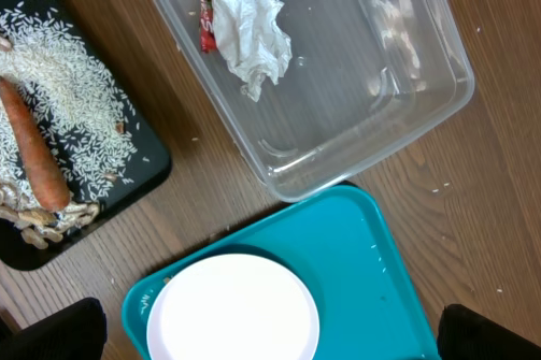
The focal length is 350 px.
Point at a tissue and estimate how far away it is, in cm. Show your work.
Pixel: (254, 44)
Edges: (221, 53), (289, 40)
Apparent size = sqrt((289 - 221)^2 + (53 - 40)^2) = 69 px
Actual size ≈ 6.3 cm
Distance from the camera = focal length * actual size / apparent size = 350 * 6.3 / 69 = 32.0 cm
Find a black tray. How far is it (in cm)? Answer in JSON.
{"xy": [22, 257], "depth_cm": 33.1}
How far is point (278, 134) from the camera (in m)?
0.364
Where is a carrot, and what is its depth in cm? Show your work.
Pixel: (43, 173)
Edges: (8, 81), (58, 209)
Apparent size = sqrt((58 - 8)^2 + (209 - 81)^2) = 137 px
Actual size ≈ 12.4 cm
Distance from the camera = focal length * actual size / apparent size = 350 * 12.4 / 137 = 31.7 cm
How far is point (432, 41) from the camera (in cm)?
27.9
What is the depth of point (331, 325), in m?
0.414
